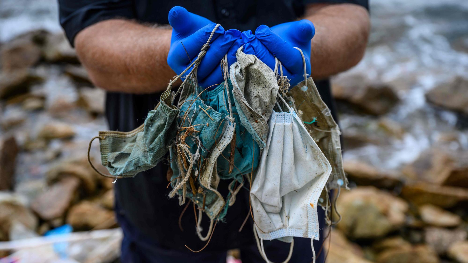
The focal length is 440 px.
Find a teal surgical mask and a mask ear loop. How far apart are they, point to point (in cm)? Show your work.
Teal surgical mask: pixel (140, 141), depth ≈ 62.3 cm
Mask ear loop: pixel (192, 64), depth ≈ 59.4 cm
Gap across the image ≈ 12.9 cm
Depth gap = 62.3 - 59.4 = 2.9 cm
Distance = √(gap across the image² + depth gap²) = √(12.9² + 2.9²) = 13.2 cm
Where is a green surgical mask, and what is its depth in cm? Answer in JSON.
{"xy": [253, 94], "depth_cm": 58.8}
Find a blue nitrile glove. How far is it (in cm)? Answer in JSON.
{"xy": [193, 42], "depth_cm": 59.2}
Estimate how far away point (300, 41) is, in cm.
62.1
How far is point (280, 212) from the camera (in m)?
0.642
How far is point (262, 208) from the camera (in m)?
0.628
